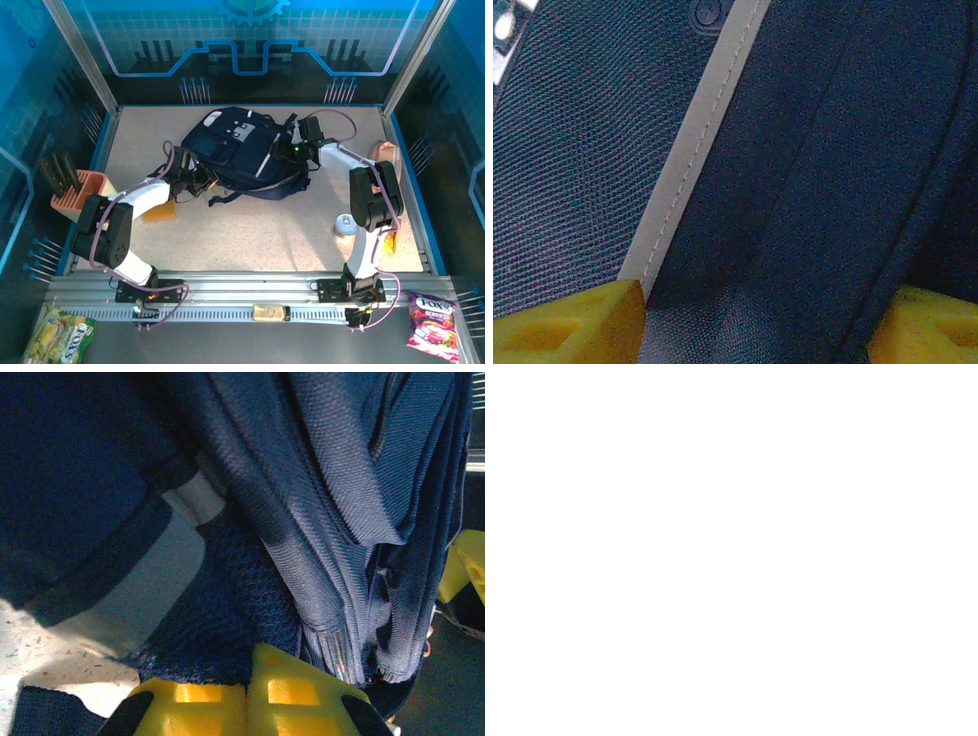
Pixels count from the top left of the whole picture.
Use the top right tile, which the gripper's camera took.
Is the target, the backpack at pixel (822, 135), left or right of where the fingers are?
Right
